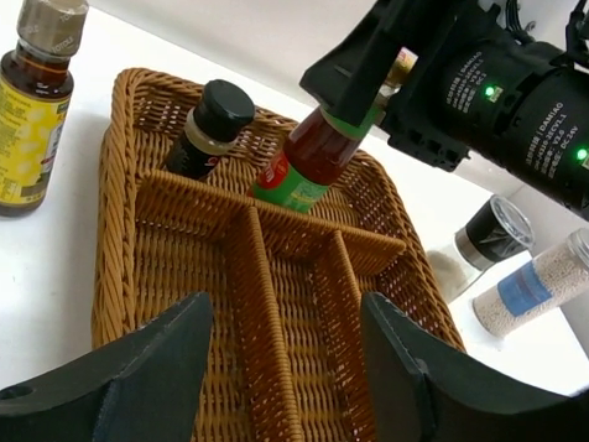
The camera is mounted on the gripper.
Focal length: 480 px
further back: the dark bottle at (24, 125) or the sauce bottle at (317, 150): the sauce bottle
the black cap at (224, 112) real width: 36mm
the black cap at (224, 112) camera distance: 330mm
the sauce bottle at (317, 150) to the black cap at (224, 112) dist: 75mm
